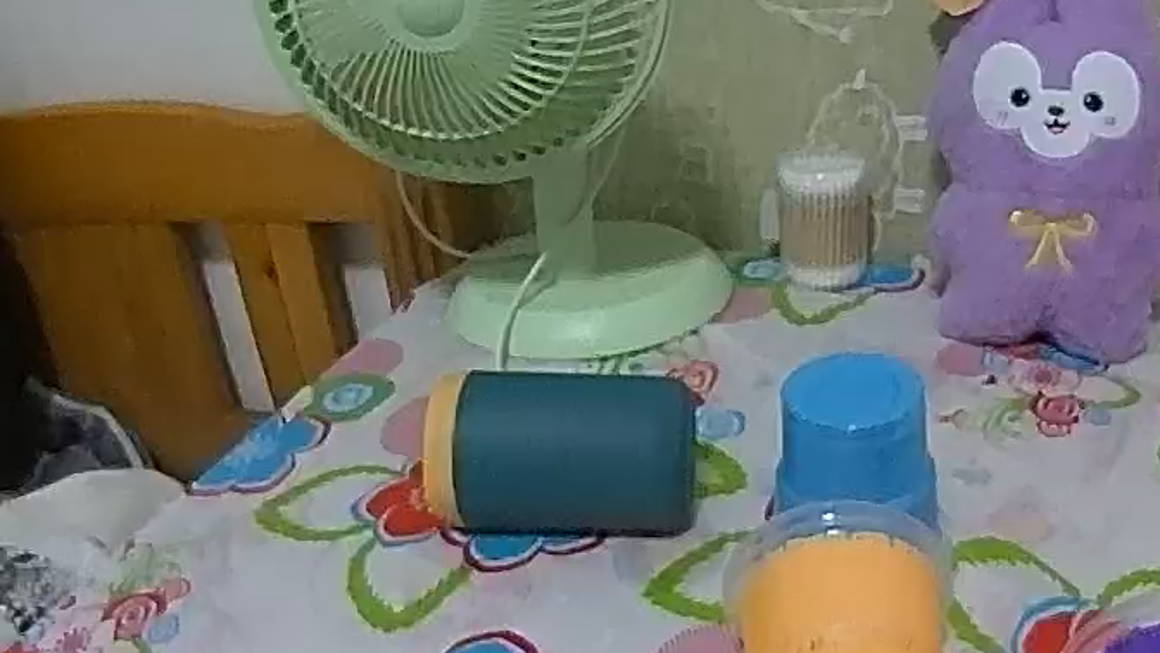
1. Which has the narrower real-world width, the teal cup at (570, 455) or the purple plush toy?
the teal cup
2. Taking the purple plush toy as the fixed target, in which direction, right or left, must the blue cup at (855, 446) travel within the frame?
right
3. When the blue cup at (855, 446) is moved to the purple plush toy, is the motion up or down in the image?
up
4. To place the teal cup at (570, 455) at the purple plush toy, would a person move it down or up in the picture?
up
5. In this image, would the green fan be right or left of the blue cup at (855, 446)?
left
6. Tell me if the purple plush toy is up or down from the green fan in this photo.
down
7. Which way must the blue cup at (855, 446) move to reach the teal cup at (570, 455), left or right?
left
